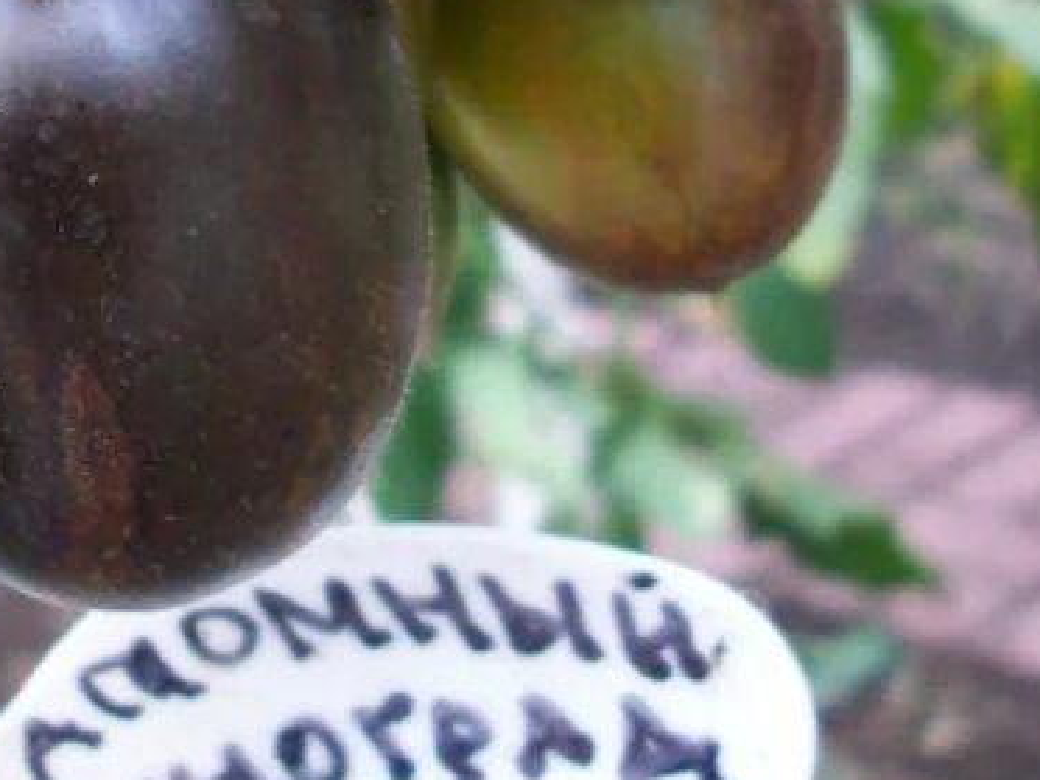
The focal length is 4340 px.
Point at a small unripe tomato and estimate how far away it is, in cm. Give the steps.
Pixel: (652, 107)
Edge pixels: (440, 141), (842, 74)
Size in the image = sqrt((842 - 440)^2 + (141 - 74)^2) = 408 px
Physical size ≈ 2.8 cm
Depth = focal length * physical size / size in the image = 4340 * 2.8 / 408 = 29.8 cm
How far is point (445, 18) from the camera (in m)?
0.298
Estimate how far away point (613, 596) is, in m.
0.309
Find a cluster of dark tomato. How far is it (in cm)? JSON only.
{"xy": [166, 20], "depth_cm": 23.9}
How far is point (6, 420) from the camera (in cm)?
24.4
